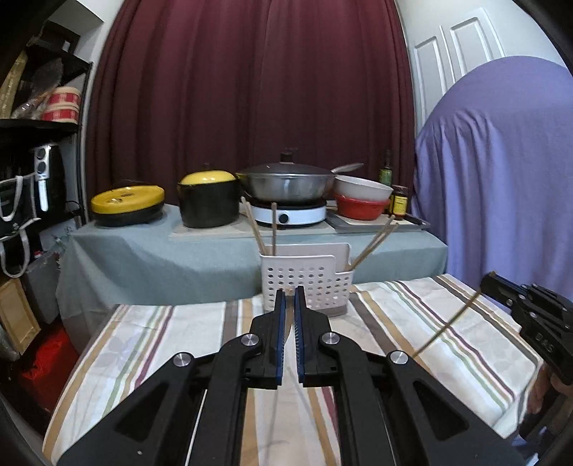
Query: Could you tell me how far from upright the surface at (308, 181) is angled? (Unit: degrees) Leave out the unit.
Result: 20
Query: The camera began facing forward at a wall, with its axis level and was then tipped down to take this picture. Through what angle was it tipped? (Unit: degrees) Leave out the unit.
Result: 17
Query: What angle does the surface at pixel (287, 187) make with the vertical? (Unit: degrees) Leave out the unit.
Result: 24
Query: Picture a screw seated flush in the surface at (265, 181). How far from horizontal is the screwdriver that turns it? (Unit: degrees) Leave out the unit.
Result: 21
